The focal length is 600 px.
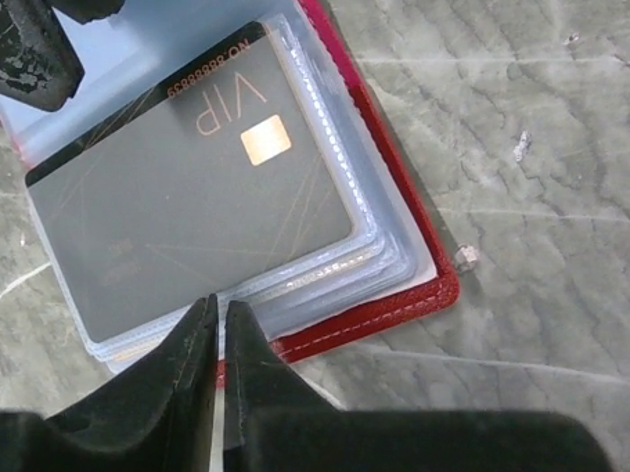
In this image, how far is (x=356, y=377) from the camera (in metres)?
0.172

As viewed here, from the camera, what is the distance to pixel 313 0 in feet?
0.470

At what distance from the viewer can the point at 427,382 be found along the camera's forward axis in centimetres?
16.6

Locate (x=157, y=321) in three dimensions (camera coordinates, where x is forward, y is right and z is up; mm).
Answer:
(158, -43, -23)

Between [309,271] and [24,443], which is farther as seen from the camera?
[309,271]

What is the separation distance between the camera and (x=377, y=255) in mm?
138

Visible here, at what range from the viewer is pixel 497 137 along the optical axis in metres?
0.144

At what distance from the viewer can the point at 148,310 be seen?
0.158m

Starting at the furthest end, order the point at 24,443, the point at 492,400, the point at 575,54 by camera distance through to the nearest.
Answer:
the point at 492,400 > the point at 575,54 > the point at 24,443

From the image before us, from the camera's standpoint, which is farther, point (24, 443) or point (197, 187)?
point (197, 187)

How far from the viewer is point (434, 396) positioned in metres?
0.167

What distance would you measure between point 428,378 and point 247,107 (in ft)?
0.283

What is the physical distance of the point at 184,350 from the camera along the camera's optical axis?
0.338 ft

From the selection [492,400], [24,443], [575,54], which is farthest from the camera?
[492,400]

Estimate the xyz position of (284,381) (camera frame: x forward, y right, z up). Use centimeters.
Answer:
(9.0, -0.5, -2.2)

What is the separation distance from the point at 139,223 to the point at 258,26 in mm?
58

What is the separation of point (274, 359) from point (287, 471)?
0.233ft

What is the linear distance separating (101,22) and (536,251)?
0.122 meters

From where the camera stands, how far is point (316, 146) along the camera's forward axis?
0.135 m

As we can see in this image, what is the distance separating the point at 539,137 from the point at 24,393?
19.2 cm

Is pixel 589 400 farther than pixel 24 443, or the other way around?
pixel 589 400

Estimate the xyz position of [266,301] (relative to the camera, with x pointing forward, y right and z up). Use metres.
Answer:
(0.147, -0.012, -0.016)

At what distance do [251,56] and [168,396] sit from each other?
0.085 metres
